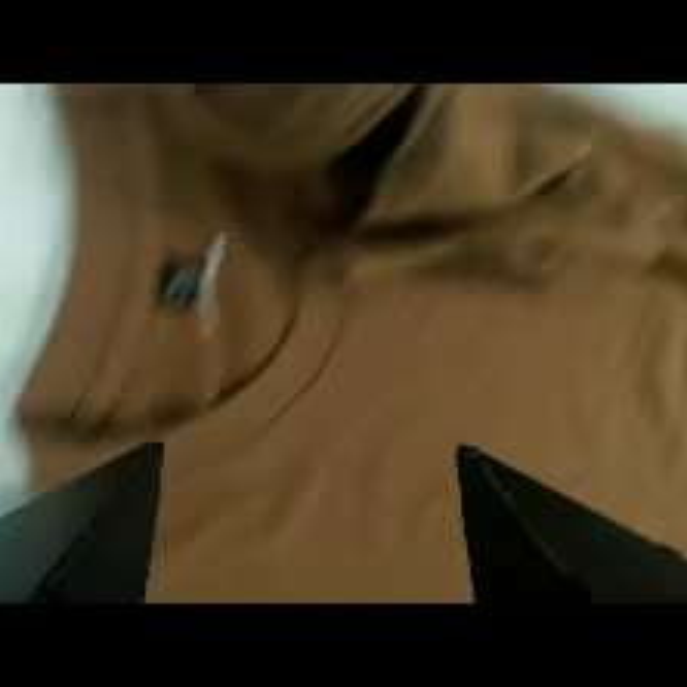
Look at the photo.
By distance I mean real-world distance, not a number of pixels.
Prompt: how far apart point (x=543, y=471) and point (x=639, y=422)
Response: The distance is about 3.0 inches.

Prompt: Please tell me the depth of point (x=543, y=471) as seen from the camera.
Response: About 16.2 inches from the camera.

Prompt: Say the depth of point (x=629, y=146).
Response: The depth is 15.2 inches.

